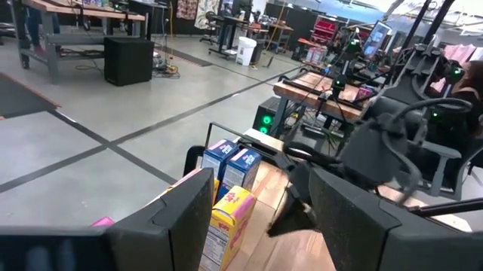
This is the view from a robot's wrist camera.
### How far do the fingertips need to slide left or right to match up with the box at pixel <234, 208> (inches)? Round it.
Should be 1 inch left.

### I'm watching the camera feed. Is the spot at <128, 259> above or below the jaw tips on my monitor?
In the camera image, the spot at <128, 259> is below the jaw tips.

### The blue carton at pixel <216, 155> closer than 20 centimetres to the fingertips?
no

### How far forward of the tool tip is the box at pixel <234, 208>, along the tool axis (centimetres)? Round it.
Roughly 19 centimetres ahead of the tips.

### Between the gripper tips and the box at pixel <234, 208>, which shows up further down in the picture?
In the picture, the box at pixel <234, 208> appears further down.

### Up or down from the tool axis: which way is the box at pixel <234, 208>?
Shift down.

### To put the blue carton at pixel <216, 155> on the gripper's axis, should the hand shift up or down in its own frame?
It's down.

